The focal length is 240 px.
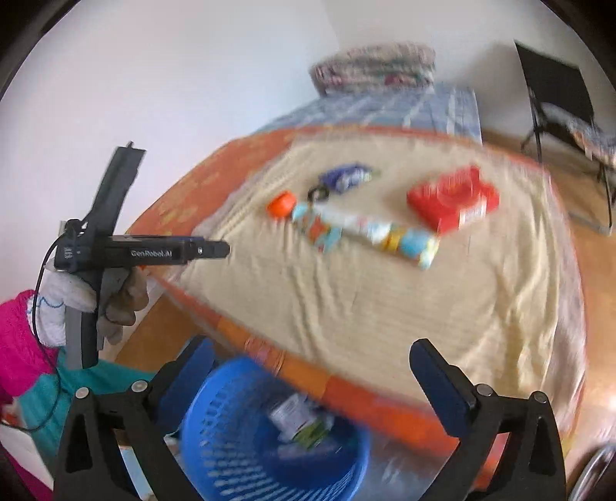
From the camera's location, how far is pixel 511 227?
0.241 meters

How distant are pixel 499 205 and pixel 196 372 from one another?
16.24 inches

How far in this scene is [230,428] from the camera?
32.5 centimetres

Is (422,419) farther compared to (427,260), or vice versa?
(427,260)

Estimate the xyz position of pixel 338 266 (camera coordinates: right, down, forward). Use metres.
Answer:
(0.033, -0.001, 0.278)

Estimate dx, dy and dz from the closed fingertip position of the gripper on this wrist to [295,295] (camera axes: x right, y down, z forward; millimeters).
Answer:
(-18, -5, 143)

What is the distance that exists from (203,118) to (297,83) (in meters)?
0.678

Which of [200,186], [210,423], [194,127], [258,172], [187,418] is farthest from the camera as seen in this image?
[194,127]

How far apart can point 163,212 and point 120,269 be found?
1.886 ft

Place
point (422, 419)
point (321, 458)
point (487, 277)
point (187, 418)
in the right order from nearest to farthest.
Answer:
point (422, 419) → point (487, 277) → point (187, 418) → point (321, 458)

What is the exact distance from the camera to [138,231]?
0.618 metres

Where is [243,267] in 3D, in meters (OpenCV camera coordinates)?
(-0.093, -0.001, 0.326)

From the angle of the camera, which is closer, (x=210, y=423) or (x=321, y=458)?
(x=210, y=423)

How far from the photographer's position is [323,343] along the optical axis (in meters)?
0.227

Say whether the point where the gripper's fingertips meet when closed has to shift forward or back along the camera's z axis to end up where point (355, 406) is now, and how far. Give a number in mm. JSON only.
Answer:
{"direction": "forward", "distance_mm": 56}

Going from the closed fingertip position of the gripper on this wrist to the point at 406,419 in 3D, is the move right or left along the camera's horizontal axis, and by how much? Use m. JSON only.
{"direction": "right", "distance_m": 0.083}

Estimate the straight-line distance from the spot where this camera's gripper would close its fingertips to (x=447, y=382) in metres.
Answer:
0.078

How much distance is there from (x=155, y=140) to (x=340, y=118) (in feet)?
2.394

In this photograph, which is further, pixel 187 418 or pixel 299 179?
pixel 299 179

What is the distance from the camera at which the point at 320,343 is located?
0.747 ft

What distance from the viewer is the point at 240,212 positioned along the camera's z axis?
0.400m

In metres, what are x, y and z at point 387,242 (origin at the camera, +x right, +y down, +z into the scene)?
(0.090, -0.030, 0.266)

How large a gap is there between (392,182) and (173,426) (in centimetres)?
40.2

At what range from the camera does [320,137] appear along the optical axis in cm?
55.4

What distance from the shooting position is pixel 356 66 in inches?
39.92

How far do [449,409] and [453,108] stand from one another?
1082 mm

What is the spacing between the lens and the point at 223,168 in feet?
2.197
